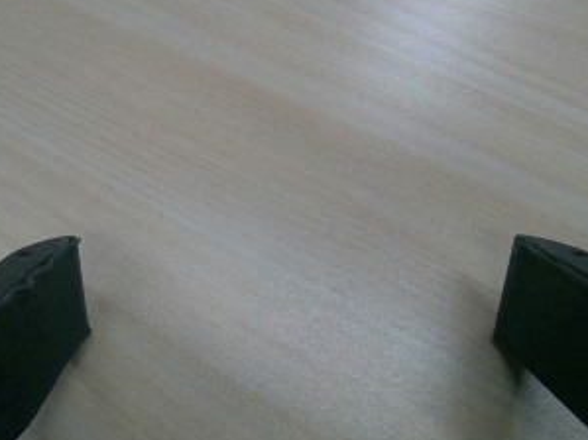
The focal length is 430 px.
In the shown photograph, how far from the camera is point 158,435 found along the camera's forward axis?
0.089m

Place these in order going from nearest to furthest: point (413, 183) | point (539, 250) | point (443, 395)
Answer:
point (539, 250) < point (443, 395) < point (413, 183)

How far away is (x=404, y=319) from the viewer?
0.348 ft

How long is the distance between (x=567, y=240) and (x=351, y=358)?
0.067 meters

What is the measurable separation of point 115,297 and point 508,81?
0.442ft

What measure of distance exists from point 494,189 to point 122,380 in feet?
0.356

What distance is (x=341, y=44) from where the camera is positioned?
0.471ft

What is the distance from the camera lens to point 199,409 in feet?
0.303

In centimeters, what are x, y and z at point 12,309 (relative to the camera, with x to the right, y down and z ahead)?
(-4.1, 1.3, 5.8)

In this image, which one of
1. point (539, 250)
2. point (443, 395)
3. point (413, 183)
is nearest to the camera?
point (539, 250)

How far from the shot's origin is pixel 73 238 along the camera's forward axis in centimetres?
7.5

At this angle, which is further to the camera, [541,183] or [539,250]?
[541,183]

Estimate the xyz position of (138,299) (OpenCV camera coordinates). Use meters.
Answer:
(-0.038, 0.019, 0.101)

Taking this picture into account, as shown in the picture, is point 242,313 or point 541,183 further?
point 541,183

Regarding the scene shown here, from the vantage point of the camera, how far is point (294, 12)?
148 mm

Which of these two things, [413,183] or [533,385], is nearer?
[533,385]

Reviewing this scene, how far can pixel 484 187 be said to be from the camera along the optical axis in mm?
125

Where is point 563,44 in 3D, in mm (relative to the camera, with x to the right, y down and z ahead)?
(90, -59, 152)

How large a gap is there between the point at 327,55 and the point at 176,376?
107 millimetres

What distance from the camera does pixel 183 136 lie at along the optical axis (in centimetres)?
12.2

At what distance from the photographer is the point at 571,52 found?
151 mm

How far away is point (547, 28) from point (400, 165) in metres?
0.081

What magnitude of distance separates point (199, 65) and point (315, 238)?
6.9cm
